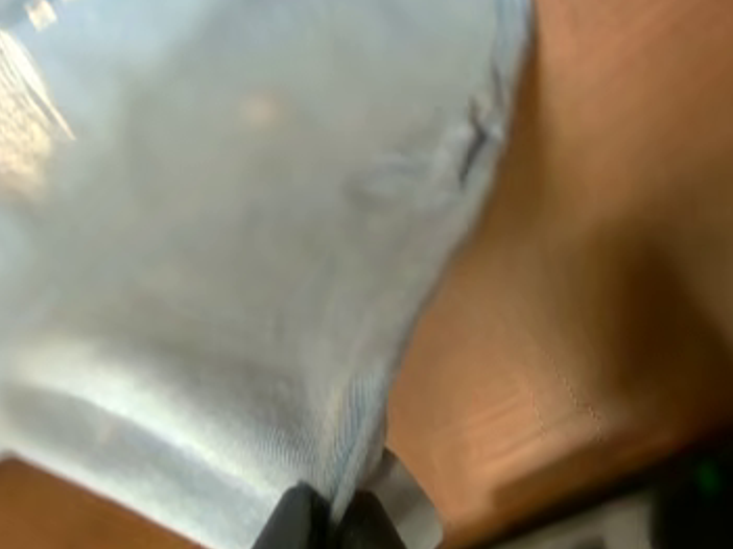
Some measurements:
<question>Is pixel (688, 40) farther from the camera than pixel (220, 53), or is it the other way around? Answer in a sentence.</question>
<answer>As for pixel (688, 40) and pixel (220, 53), the farther away is pixel (220, 53).</answer>
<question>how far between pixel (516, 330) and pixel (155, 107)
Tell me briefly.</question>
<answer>The distance separating pixel (516, 330) and pixel (155, 107) is roughly 19.5 cm.</answer>
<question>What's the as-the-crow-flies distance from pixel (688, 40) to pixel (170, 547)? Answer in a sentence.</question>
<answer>Measured point to point, pixel (688, 40) and pixel (170, 547) are 35.8 cm apart.</answer>
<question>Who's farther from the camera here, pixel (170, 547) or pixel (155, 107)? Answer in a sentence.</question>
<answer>Seen from the camera, of pixel (170, 547) and pixel (155, 107) the further one is pixel (170, 547).</answer>
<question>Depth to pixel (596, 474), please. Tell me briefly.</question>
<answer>The picture puts pixel (596, 474) at a depth of 27.4 cm.</answer>
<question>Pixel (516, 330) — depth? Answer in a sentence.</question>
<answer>Relative to the camera, pixel (516, 330) sits at a depth of 30.0 cm.</answer>
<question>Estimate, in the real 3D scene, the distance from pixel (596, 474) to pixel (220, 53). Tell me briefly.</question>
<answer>The Euclidean distance from pixel (596, 474) to pixel (220, 53) measures 24.0 cm.</answer>
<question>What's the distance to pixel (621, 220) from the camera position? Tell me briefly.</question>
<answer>Pixel (621, 220) has a depth from the camera of 27.8 cm.</answer>
